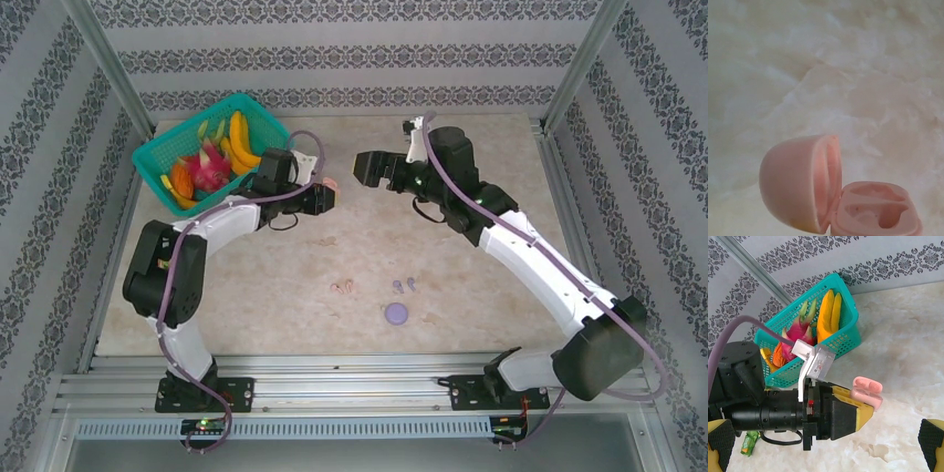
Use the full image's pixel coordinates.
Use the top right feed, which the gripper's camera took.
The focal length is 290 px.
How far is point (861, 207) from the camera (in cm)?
7.4
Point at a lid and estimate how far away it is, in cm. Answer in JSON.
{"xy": [800, 183], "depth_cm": 6.3}
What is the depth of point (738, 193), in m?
0.18
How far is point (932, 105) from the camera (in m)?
0.30
